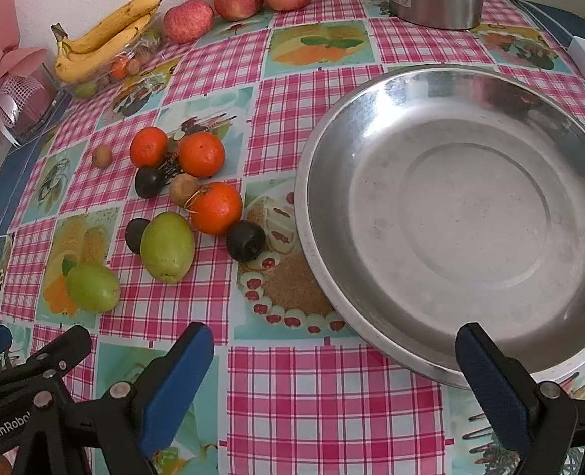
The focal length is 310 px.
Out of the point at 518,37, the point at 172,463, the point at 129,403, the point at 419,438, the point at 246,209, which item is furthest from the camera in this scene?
the point at 518,37

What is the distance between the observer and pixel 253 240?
18.8 centimetres

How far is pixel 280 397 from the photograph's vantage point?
158 mm

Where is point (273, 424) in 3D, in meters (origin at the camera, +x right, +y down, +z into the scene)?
(-0.014, 0.105, 0.151)

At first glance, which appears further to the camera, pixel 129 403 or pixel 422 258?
pixel 422 258

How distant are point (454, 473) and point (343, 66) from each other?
336 millimetres

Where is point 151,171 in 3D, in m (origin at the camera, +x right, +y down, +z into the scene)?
(-0.119, -0.055, 0.236)

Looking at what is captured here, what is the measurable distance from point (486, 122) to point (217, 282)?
9.32 inches

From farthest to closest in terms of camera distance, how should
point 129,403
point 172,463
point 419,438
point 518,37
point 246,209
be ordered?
point 518,37, point 246,209, point 172,463, point 419,438, point 129,403

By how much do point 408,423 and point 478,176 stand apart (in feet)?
0.549

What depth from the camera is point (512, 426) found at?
5.4cm

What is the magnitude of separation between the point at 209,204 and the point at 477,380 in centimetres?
17.1

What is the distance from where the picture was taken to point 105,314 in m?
0.212

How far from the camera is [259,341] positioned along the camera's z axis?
175 mm

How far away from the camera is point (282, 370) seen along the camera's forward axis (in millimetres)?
165

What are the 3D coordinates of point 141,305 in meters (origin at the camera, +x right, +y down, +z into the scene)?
(-0.113, 0.049, 0.206)

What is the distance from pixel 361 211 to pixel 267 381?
0.393 ft

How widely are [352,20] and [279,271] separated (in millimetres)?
325

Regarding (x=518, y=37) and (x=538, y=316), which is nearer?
(x=538, y=316)

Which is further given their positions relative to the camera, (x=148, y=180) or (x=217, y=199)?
(x=148, y=180)

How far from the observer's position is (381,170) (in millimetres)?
204

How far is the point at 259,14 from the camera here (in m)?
0.380

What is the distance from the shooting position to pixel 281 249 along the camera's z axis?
0.199 metres
